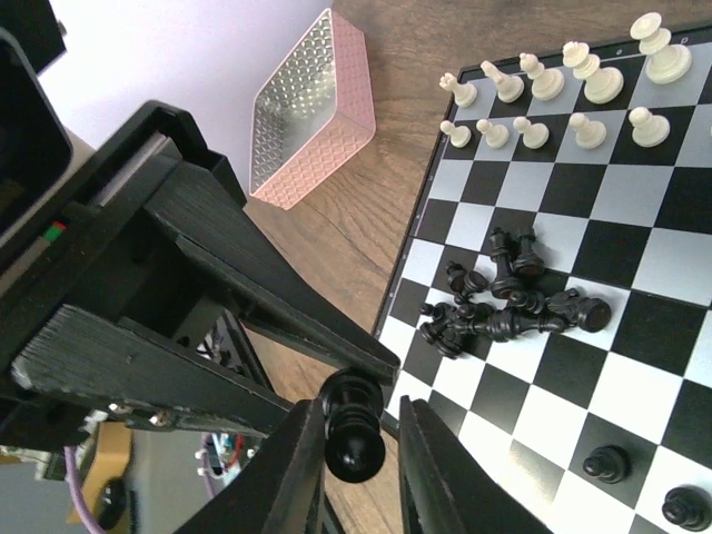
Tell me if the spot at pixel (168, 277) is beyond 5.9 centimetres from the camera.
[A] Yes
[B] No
A
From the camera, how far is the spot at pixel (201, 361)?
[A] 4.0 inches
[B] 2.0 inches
A
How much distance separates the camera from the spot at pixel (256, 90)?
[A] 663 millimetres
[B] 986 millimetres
A
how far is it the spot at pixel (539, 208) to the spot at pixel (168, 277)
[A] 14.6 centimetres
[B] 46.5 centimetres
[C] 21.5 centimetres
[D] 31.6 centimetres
C
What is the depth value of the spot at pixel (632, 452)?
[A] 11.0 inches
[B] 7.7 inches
B
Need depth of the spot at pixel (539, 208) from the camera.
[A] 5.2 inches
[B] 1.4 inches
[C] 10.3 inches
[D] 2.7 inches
C
